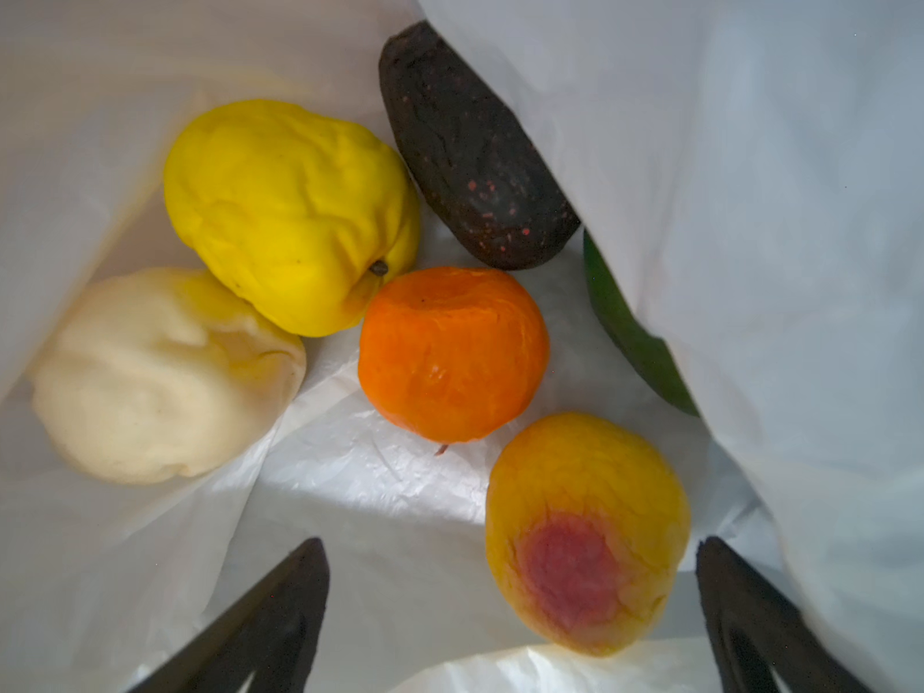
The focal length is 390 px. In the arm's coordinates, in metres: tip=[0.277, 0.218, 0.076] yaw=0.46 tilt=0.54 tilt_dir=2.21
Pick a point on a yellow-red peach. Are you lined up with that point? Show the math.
Yellow-red peach: pixel (588, 533)
Going straight down, the gripper lands at: (520, 538)
Offset right in the picture ≈ 0.018 m
Offset up in the picture ≈ 0.003 m
Picture right, in the arm's axes = (cos(yaw), sin(yaw)) = (cos(0.46), sin(0.46)) = (0.896, 0.444)
Picture up, in the arm's axes = (-sin(yaw), cos(yaw)) = (-0.444, 0.896)
Move = offset right × picture right + offset up × picture up = 0.018 × (0.896, 0.444) + 0.003 × (-0.444, 0.896) = (0.015, 0.011) m
Goal = tip + move = (0.277, 0.218) + (0.015, 0.011) = (0.292, 0.229) m
Length of the move = √(0.015² + 0.011²) = 0.019 m
Lined up (within 0.02 m)? 0.019 < 0.02, so yes
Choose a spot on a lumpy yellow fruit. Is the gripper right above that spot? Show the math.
Lumpy yellow fruit: pixel (287, 215)
Going straight down, the gripper lands at: (520, 538)
Offset right in the picture ≈ -0.066 m
Offset up in the picture ≈ 0.083 m
Picture right, in the arm's axes = (cos(yaw), sin(yaw)) = (cos(0.46), sin(0.46)) = (0.896, 0.444)
Picture up, in the arm's axes = (-sin(yaw), cos(yaw)) = (-0.444, 0.896)
Move = offset right × picture right + offset up × picture up = -0.066 × (0.896, 0.444) + 0.083 × (-0.444, 0.896) = (-0.096, 0.045) m
Goal = tip + move = (0.277, 0.218) + (-0.096, 0.045) = (0.181, 0.263) m
Length of the move = √((-0.096)² + 0.045²) = 0.106 m
Lined up (within 0.02 m)? 0.106 ≥ 0.02, so no
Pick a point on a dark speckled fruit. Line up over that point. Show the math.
Dark speckled fruit: pixel (473, 150)
Going straight down, the gripper lands at: (520, 538)
Offset right in the picture ≈ -0.015 m
Offset up in the picture ≈ 0.102 m
Picture right, in the arm's axes = (cos(yaw), sin(yaw)) = (cos(0.46), sin(0.46)) = (0.896, 0.444)
Picture up, in the arm's axes = (-sin(yaw), cos(yaw)) = (-0.444, 0.896)
Move = offset right × picture right + offset up × picture up = -0.015 × (0.896, 0.444) + 0.102 × (-0.444, 0.896) = (-0.059, 0.085) m
Goal = tip + move = (0.277, 0.218) + (-0.059, 0.085) = (0.218, 0.303) m
Length of the move = √((-0.059)² + 0.085²) = 0.103 m
Lined up already (within 0.02 m)? 0.103 ≥ 0.02, so no
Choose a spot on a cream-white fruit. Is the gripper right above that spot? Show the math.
Cream-white fruit: pixel (161, 377)
Going straight down, the gripper lands at: (520, 538)
Offset right in the picture ≈ -0.110 m
Offset up in the picture ≈ 0.040 m
Picture right, in the arm's axes = (cos(yaw), sin(yaw)) = (cos(0.46), sin(0.46)) = (0.896, 0.444)
Picture up, in the arm's axes = (-sin(yaw), cos(yaw)) = (-0.444, 0.896)
Move = offset right × picture right + offset up × picture up = -0.110 × (0.896, 0.444) + 0.040 × (-0.444, 0.896) = (-0.116, -0.013) m
Goal = tip + move = (0.277, 0.218) + (-0.116, -0.013) = (0.161, 0.205) m
Length of the move = √((-0.116)² + (-0.013)²) = 0.117 m
Lined up (within 0.02 m)? 0.117 ≥ 0.02, so no
